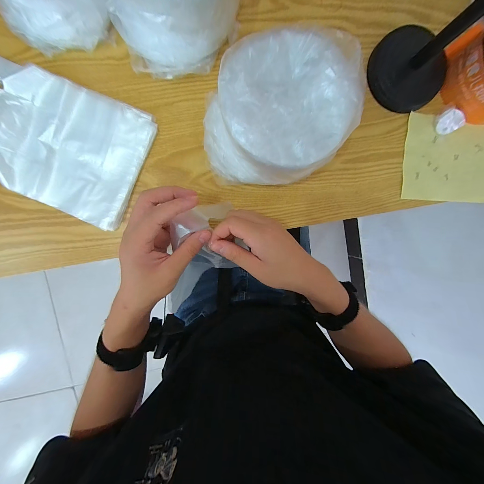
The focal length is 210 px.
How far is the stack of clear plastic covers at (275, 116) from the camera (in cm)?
24.9
